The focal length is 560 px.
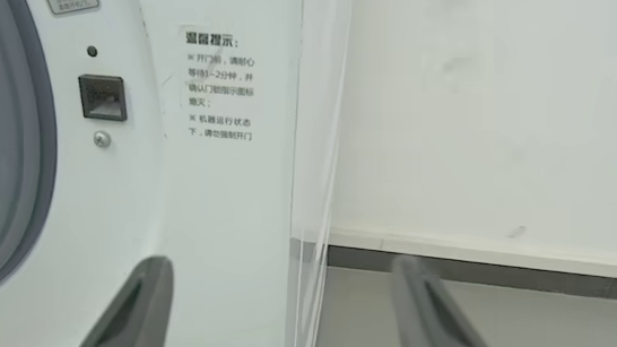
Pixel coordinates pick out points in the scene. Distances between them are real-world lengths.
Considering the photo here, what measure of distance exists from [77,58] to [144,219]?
0.293 feet

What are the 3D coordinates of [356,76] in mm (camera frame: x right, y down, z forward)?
(70, -145, 871)

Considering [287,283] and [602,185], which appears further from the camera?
[602,185]

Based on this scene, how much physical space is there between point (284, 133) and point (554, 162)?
731 mm

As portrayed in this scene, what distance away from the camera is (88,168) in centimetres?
30.0

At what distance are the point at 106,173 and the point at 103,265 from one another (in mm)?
64

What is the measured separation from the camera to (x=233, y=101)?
0.830 feet

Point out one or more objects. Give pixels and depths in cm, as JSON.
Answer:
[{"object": "white wall", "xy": [549, 45], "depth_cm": 82.0}]

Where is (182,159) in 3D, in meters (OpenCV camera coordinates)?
(-0.061, -0.007, 0.268)

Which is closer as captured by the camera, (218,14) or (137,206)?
(218,14)

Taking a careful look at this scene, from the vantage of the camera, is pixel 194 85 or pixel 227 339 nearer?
pixel 194 85

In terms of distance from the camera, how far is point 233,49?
0.243 m

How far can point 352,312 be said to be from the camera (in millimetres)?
895

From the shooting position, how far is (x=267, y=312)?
303mm

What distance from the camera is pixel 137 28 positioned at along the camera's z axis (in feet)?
0.863

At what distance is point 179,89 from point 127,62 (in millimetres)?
38

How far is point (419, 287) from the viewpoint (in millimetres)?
101

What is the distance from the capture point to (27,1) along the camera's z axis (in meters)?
0.268
